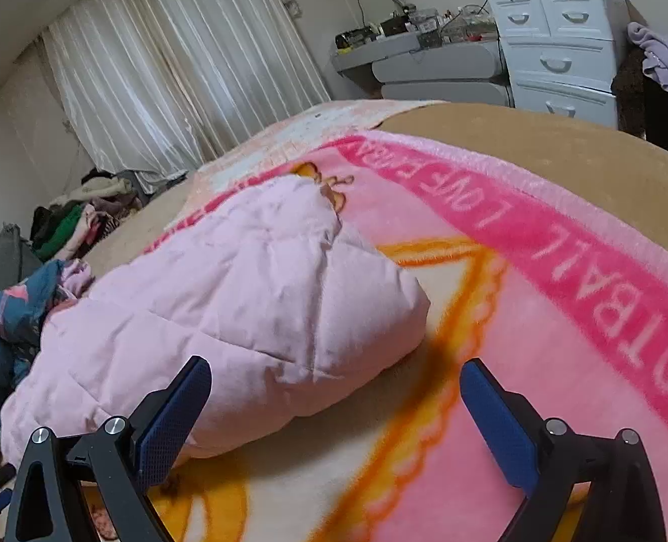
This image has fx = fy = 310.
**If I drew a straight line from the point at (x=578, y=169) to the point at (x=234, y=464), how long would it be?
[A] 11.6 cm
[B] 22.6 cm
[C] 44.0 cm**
[C] 44.0 cm

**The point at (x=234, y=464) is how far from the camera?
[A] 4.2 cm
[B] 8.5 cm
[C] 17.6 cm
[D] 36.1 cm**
[C] 17.6 cm

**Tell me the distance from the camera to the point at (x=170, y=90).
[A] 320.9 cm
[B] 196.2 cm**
[B] 196.2 cm

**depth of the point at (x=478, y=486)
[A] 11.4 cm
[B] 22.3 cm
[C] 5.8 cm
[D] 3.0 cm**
[A] 11.4 cm

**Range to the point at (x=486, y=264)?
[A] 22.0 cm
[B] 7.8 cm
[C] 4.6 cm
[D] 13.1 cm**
[A] 22.0 cm

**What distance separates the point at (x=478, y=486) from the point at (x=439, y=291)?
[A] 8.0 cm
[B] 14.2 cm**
[B] 14.2 cm

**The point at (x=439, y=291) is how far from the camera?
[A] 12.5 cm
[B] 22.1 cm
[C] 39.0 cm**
[B] 22.1 cm

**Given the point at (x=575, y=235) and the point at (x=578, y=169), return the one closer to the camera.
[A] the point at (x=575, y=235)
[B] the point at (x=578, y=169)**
[A] the point at (x=575, y=235)

